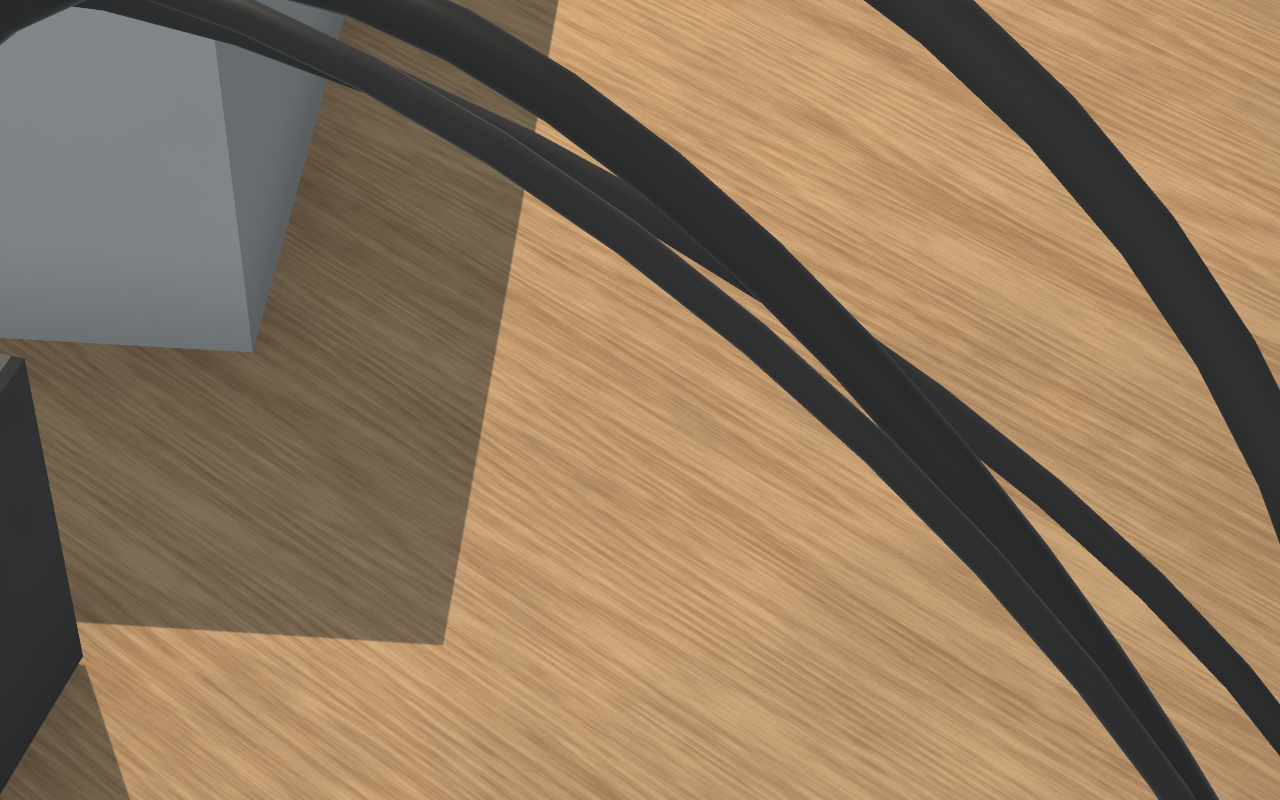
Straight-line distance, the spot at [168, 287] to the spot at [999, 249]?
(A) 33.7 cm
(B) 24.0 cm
B
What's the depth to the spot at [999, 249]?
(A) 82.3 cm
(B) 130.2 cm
A
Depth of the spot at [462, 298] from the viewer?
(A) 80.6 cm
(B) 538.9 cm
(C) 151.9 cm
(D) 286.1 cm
A
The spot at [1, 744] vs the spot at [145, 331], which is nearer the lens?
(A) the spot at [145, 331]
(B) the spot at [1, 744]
B
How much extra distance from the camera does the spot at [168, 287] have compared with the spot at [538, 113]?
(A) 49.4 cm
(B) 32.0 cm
B
